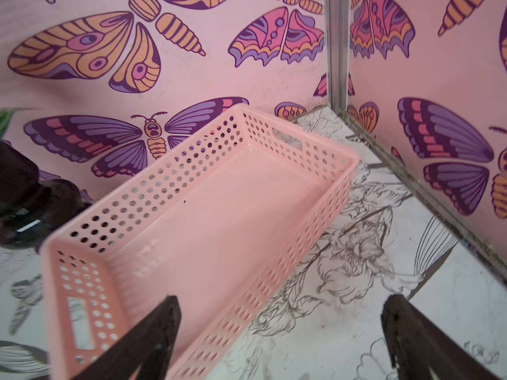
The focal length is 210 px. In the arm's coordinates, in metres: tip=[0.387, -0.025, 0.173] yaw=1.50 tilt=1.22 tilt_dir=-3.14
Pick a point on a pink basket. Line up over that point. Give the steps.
Pink basket: at (204, 231)
Going straight down, the gripper lands at: (316, 358)
Offset right in the picture ≈ -0.159 m
Offset up in the picture ≈ 0.150 m
Picture right, in the arm's axes = (cos(yaw), sin(yaw)) = (cos(1.50), sin(1.50)) = (0.071, 0.997)
Picture up, in the arm's axes = (-sin(yaw), cos(yaw)) = (-0.997, 0.071)
Move = offset right × picture right + offset up × picture up = -0.159 × (0.071, 0.997) + 0.150 × (-0.997, 0.071) = (-0.161, -0.148) m
Target = tip + move = (0.387, -0.025) + (-0.161, -0.148) = (0.226, -0.173) m
Distance to move = √((-0.161)² + (-0.148)²) = 0.219 m
Already lined up (within 0.02 m)? 0.219 ≥ 0.02, so no
